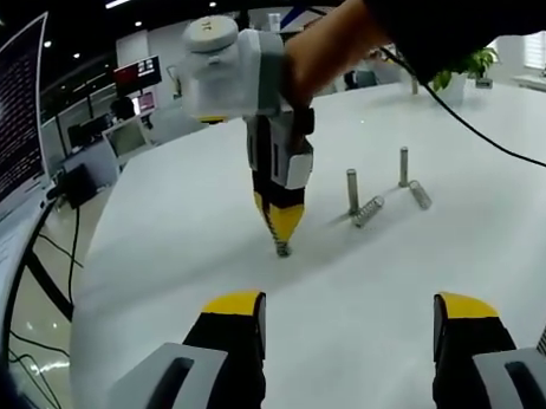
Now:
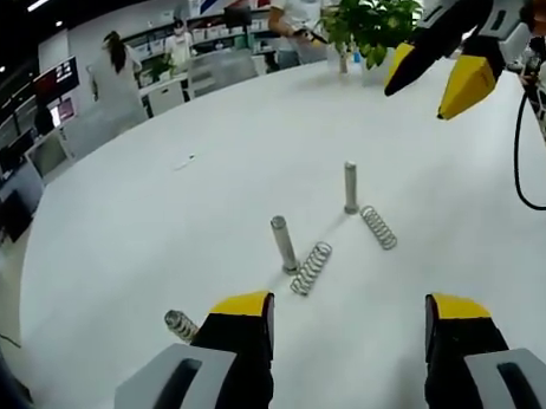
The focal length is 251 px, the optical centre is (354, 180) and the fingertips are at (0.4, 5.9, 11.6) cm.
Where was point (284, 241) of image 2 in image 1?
[353, 189]
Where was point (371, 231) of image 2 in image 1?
[414, 196]
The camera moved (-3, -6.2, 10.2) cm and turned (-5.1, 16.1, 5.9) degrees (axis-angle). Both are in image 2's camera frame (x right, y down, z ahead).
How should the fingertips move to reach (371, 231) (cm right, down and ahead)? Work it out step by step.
In image 1: (414, 196)
Lens distortion: small
Without the rotation = (414, 196) rotated by (5.1, -16.1, -5.9) degrees = (343, 171)
Shift in y = 171 − 231 = -60 px
Pixels from centre = 171 − 180 = -9 px
Depth = (focal length × move down − pixels from centre × move ahead) ÷ shift = (251 × (-6.2) − (-9) × 10.2) ÷ (-60) = (-1556.2 − (-91.8)) ÷ (-60) = -1464.4 ÷ (-60) = 24.4 cm
Right of the camera = (x − centre x) × depth ÷ focal length = (371 − 354) × 24.4 ÷ 251 = 1.7 cm
Down from the camera = (y − centre y) × depth ÷ focal length = (231 − 180) × 24.4 ÷ 251 = 5.0 cm
Offset = (right, down, depth) − fingertips = (1.7, 5.0, 24.4) − (0.4, 5.9, 11.6) = (1.3, -0.9, 12.8) cm
If I closed now, would that point be between the fingertips? no
